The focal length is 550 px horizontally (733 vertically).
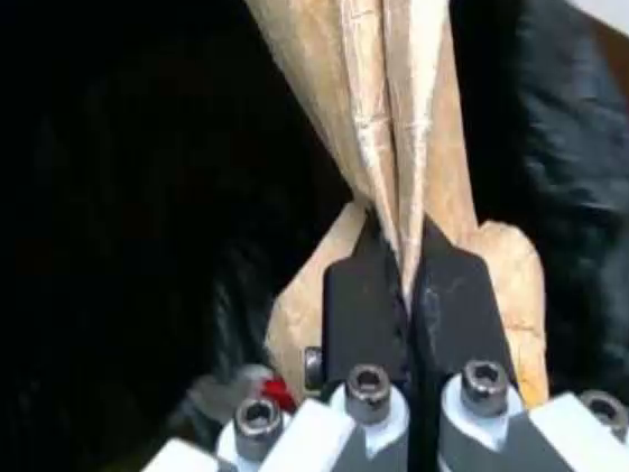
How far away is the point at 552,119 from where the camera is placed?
176 mm

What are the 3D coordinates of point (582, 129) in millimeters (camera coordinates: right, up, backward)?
(88, 26, -175)

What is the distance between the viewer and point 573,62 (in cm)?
17.8

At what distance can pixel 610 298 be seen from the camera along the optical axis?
167 mm

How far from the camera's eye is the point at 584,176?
0.171m

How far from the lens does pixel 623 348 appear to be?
6.53 inches

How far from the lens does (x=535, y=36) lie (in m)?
0.180

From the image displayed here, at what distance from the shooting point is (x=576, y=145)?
17.4 cm

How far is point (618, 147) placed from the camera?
0.173m

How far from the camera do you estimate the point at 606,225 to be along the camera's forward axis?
0.168 meters
